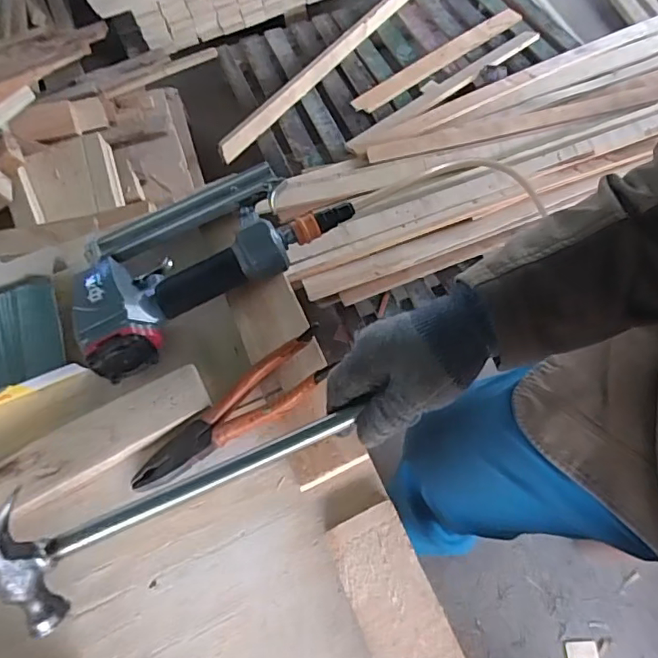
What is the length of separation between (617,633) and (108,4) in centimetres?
176.7

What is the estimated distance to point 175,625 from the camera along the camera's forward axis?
425mm

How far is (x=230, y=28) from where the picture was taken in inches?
59.14

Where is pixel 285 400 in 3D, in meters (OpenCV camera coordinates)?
(-0.034, 0.057, 0.460)

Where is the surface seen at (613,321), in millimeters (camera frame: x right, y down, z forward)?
(209, -7, 371)

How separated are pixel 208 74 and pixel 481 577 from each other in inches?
52.57

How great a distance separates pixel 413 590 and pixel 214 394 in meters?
0.23

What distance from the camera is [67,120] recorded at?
1122mm

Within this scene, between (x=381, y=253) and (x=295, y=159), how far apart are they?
376 millimetres

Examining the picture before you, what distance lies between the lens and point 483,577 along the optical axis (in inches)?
35.96

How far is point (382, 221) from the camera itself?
3.513 feet

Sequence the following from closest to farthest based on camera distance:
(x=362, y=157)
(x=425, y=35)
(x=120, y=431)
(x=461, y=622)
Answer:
1. (x=120, y=431)
2. (x=461, y=622)
3. (x=362, y=157)
4. (x=425, y=35)

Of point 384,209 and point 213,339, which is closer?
point 213,339

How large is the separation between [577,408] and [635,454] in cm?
6.6

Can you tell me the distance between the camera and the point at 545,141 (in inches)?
44.17

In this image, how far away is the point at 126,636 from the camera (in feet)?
1.40

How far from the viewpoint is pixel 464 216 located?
1.06m

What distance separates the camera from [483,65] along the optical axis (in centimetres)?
130.1

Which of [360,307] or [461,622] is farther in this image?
[360,307]

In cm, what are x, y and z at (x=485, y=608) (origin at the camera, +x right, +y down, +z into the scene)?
(26.0, 45.2, 89.4)

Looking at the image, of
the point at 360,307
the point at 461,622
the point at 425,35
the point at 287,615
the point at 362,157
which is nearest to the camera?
the point at 287,615

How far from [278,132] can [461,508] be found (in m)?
1.03

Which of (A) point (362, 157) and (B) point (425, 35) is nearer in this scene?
(A) point (362, 157)
